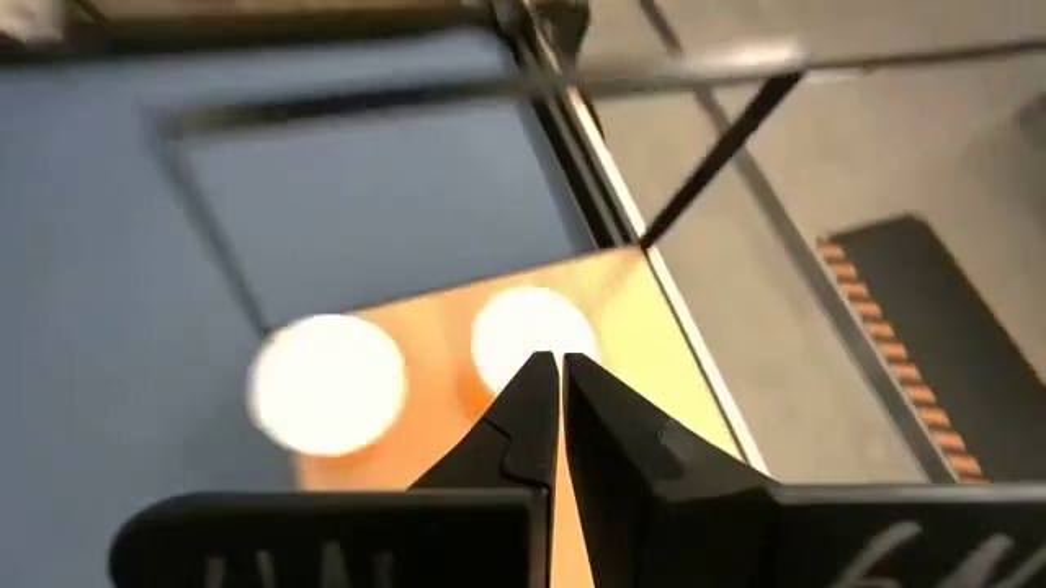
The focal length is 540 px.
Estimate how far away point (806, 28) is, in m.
2.01
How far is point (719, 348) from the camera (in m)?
1.31
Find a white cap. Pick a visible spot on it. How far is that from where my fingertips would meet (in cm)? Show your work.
Where the fingertips would meet: at (572, 380), depth ~ 10.9 cm
White cap: at (329, 373), depth ~ 17.1 cm
Forward = object depth - fingertip depth = 17.1 - 10.9 = 6.2 cm
Right of the fingertips ~ -7.2 cm
Down from the fingertips ~ 0.8 cm
Straight-line distance = sqrt(forward**2 + right**2 + down**2) = sqrt(6.2**2 + (-7.2)**2 + 0.8**2) = 9.5 cm
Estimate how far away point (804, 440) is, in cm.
125.4
